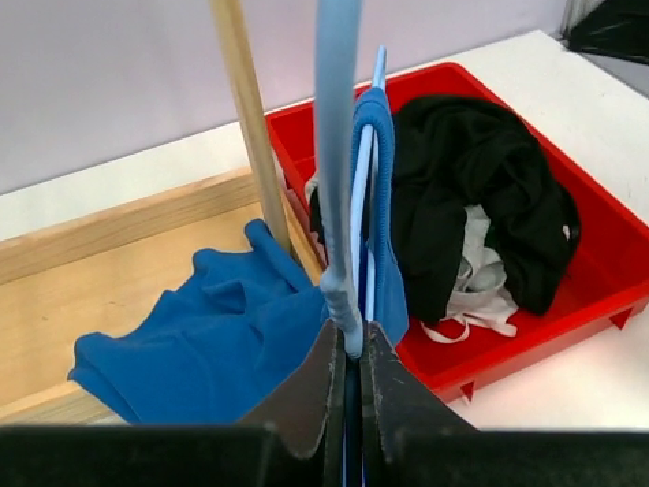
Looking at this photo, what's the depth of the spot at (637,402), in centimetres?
45.7 centimetres
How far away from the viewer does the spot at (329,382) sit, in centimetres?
9.8 centimetres
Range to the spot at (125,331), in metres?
0.573 metres
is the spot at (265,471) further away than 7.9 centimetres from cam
no
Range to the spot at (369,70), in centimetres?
86.7 centimetres
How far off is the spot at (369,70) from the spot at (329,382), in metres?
0.830 metres
